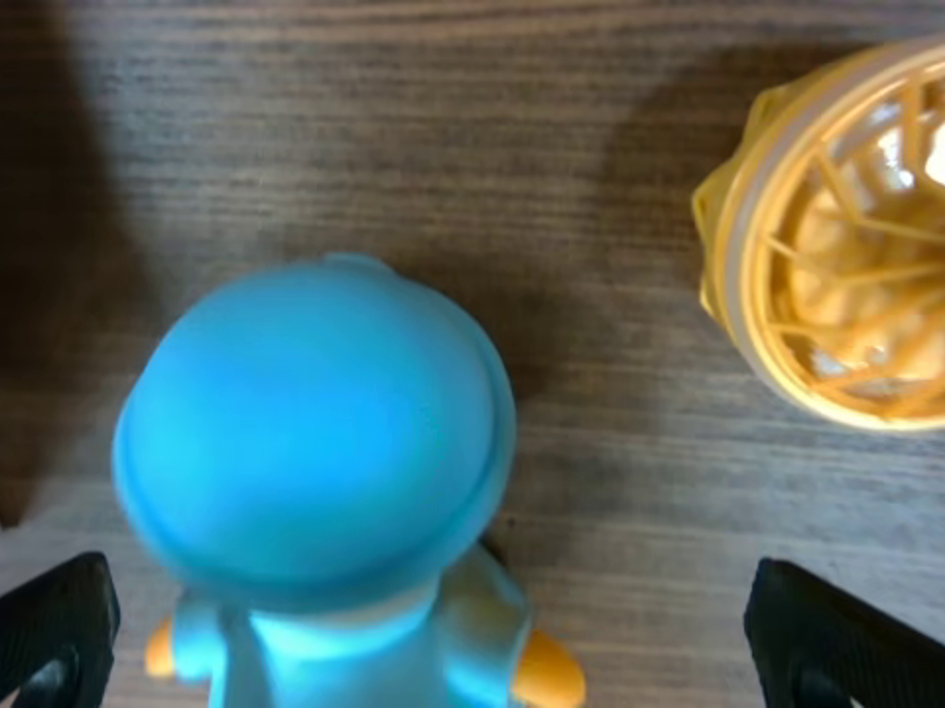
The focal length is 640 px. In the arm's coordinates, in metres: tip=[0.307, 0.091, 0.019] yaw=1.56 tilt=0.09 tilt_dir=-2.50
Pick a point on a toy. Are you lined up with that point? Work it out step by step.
Toy: at (317, 431)
Spot straight below the gripper: (436, 573)
Error right in the image: about -0.012 m
Error up in the image: about 0.032 m
Image right, in the arm's axes = (cos(yaw), sin(yaw)) = (cos(1.56), sin(1.56)) = (0.011, 1.000)
Image up, in the arm's axes = (-sin(yaw), cos(yaw)) = (-1.000, 0.011)
Move = error right * image right + error up * image up = -0.012 * (0.011, 1.000) + 0.032 * (-1.000, 0.011) = (-0.032, -0.012) m
Goal = tip + move = (0.307, 0.091) + (-0.032, -0.012) = (0.275, 0.079) m
Distance to move = sqrt((-0.032)^2 + (-0.012)^2) = 0.034 m
Lined up (within 0.02 m)? 0.034 >= 0.02, so no
